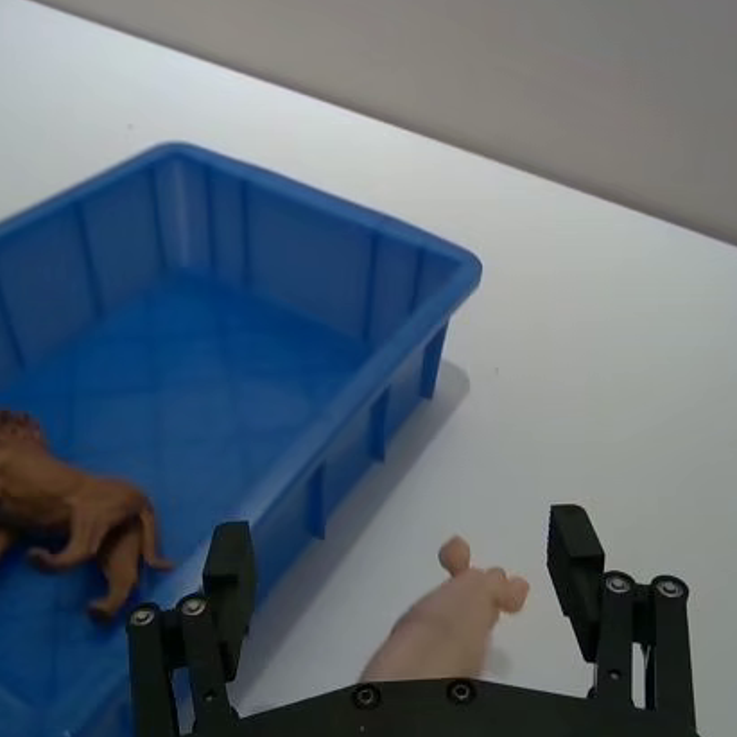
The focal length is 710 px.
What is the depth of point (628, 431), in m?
0.339
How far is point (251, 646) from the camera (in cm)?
24.1
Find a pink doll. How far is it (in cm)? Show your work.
Location: (442, 628)
Edges: (410, 609), (487, 658)
Apparent span = sqrt((487 - 410)^2 + (658 - 609)^2) = 91 px
True span: about 2.7 cm
Depth = focal length * true span / apparent span = 710 * 2.7 / 91 = 21.1 cm
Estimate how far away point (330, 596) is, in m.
0.258
